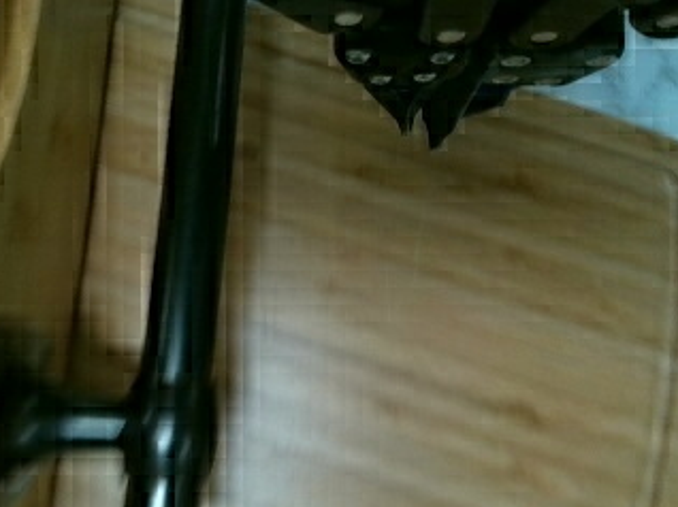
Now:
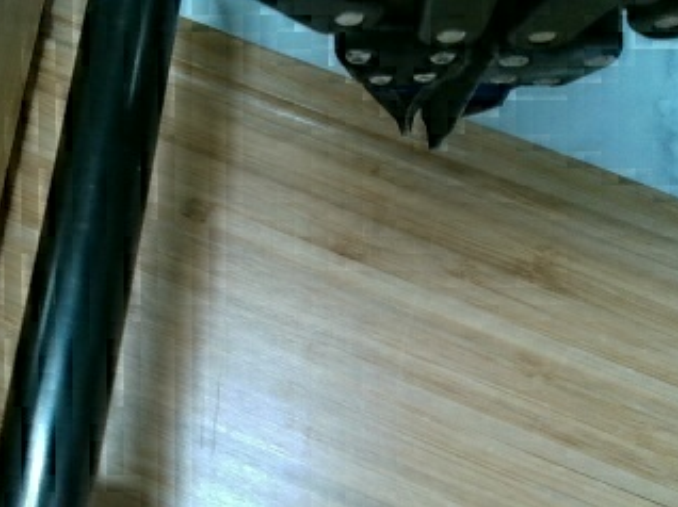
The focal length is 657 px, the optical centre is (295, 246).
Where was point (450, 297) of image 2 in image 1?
[450, 207]
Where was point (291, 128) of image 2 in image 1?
[318, 82]
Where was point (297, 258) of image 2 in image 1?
[330, 184]
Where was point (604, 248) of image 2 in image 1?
[566, 163]
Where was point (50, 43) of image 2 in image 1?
[118, 22]
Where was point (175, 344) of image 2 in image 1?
[240, 254]
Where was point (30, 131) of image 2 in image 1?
[111, 96]
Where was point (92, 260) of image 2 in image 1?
[202, 174]
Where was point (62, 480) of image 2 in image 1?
[195, 324]
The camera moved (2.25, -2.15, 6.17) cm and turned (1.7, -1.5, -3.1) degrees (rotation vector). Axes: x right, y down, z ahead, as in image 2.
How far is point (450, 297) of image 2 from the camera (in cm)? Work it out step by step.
Match in image 1: (450, 207)
Lens distortion: small
With the camera's turn undone = (450, 207) rotated by (-1.7, 1.5, 3.1) degrees = (469, 235)
Parallax in y = 235 - 297 = -62 px
Pixels from centre = 235 - 246 = -11 px
Depth = (focal length * move down - pixels from centre * move ahead) / parallax = (657 * (-2.15) - (-11) * 6.17) / (-62) = (-1412.55 - (-67.87)) / (-62) = -1344.68 / (-62) = 21.7 cm
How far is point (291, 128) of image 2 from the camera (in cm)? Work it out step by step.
Match in image 1: (318, 82)
Lens distortion: small
With the camera's turn undone = (318, 82) rotated by (-1.7, 1.5, 3.1) degrees = (343, 104)
Parallax in x = 343 - 291 = 52 px
Pixels from centre = 343 - 295 = 48 px
Depth = (focal length * move right - pixels from centre * move ahead) / parallax = (657 * 2.25 - 48 * 6.17) / 52 = (1478.25 - 296.16) / 52 = 1182.09 / 52 = 22.7 cm
